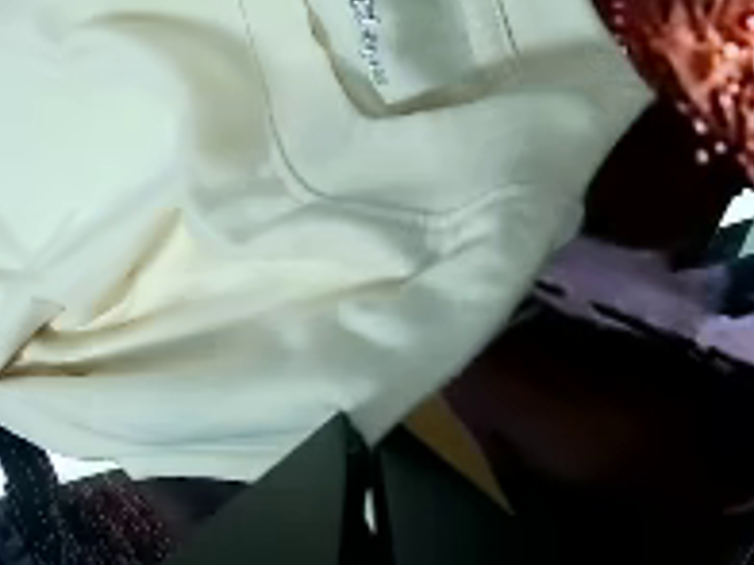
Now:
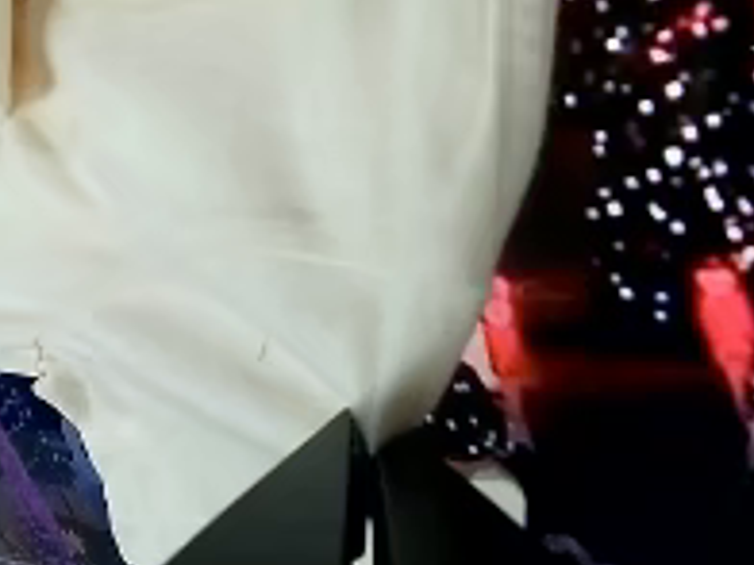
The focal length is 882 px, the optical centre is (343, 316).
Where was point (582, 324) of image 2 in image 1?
moved
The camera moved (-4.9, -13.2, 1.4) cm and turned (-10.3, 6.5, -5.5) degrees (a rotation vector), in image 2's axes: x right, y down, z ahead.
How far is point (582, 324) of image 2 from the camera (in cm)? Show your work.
Match in image 1: it moved, so can't triangulate
Estimated depth ≈ 20.1 cm
